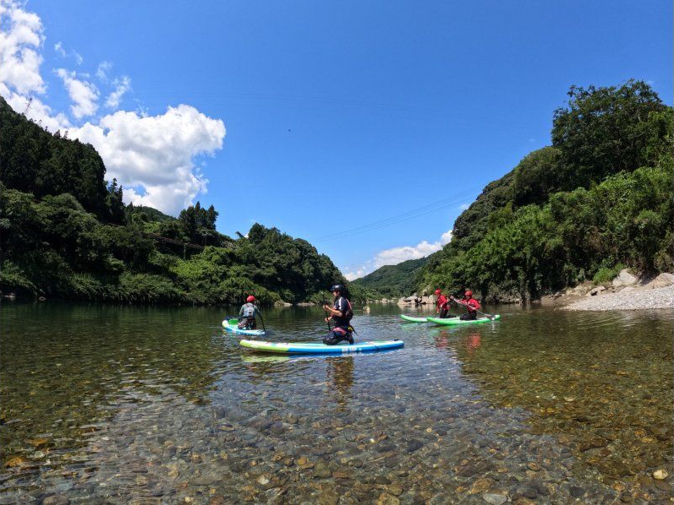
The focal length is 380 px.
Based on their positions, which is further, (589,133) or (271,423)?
(589,133)

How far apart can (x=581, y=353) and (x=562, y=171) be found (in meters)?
57.2

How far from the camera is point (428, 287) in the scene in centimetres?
7133

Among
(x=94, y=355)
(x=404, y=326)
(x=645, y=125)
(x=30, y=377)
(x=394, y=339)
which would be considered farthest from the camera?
(x=645, y=125)

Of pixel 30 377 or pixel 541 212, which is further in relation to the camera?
pixel 541 212

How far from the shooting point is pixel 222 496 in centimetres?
429

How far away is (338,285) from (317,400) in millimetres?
6264

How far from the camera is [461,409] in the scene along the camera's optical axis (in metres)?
6.78

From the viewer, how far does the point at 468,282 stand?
54457mm

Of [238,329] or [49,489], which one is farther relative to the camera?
[238,329]

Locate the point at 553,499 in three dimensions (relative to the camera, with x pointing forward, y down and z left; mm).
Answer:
(4084, 2631, -2302)

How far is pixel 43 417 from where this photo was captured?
6.74 meters

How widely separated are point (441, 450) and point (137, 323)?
25.2 m

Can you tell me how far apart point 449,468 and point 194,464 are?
326cm

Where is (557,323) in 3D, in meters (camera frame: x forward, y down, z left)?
(19.01, 3.54, -10.92)

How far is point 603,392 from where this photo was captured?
7.32 meters

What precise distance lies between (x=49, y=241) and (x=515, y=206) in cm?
8014

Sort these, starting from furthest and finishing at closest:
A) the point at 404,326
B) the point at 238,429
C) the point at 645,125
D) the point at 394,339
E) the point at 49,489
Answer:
the point at 645,125, the point at 404,326, the point at 394,339, the point at 238,429, the point at 49,489

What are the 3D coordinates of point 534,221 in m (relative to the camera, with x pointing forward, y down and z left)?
(43.71, -3.50, -22.52)

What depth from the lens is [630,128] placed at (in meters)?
46.3

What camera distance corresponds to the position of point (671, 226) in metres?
29.4

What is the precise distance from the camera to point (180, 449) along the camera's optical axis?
5438mm

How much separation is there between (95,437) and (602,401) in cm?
847
